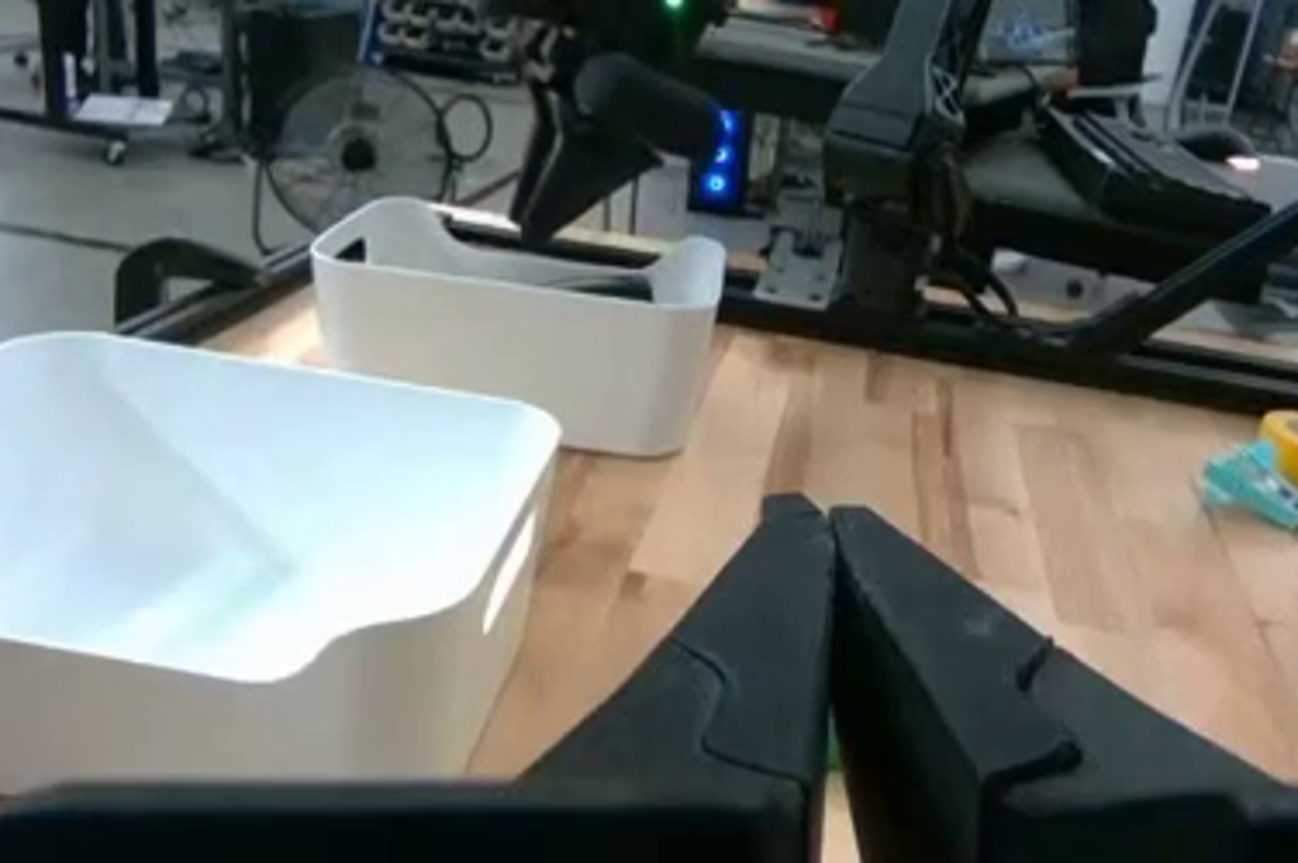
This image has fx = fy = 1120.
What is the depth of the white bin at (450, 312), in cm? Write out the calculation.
Physical span: about 18.1 cm
Edges: (319, 301), (705, 352)
Span in the image = sqrt((705 - 319)^2 + (352 - 301)^2) = 389 px
Depth = focal length * physical span / span in the image = 1120 * 18.1 / 389 = 52.1 cm
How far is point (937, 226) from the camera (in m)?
0.721
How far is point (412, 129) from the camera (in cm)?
337.7
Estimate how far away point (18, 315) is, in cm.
231.2
